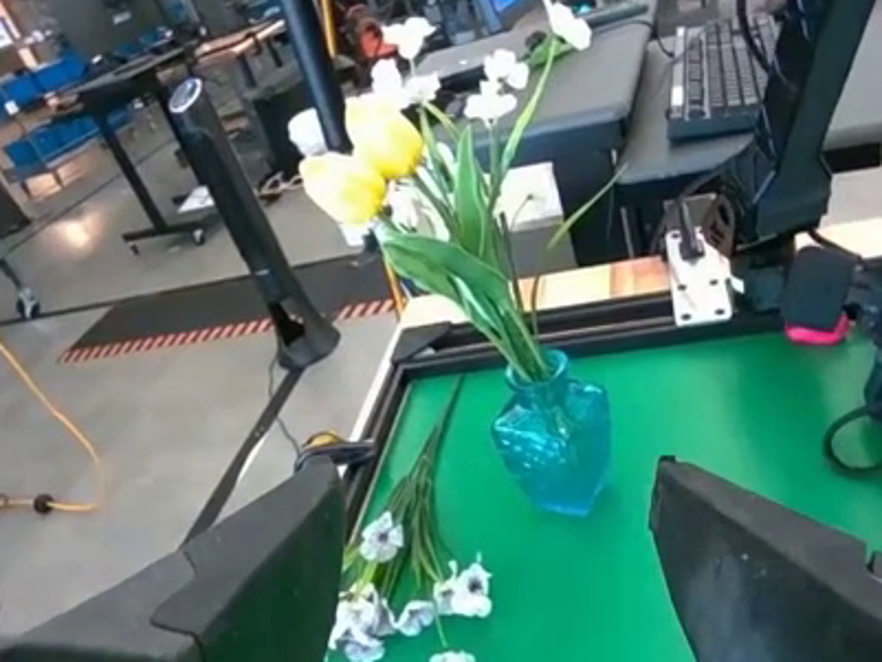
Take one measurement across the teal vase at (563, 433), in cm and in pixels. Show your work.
Real span ≈ 8.5 cm
Opposite edges: (491, 433), (610, 433)
Span in the image = 610 - 491 = 119 px
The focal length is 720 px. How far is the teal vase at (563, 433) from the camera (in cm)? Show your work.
Distance from the camera = focal length · real span / span in the image = 720 · 8.5 / 119 = 51.4 cm
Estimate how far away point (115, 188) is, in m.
5.453
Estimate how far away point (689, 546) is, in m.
0.093
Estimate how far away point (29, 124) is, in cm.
512.9
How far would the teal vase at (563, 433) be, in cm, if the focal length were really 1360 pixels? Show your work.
Distance from the camera = focal length · real span / span in the image = 1360 · 8.5 / 119 = 97.1 cm
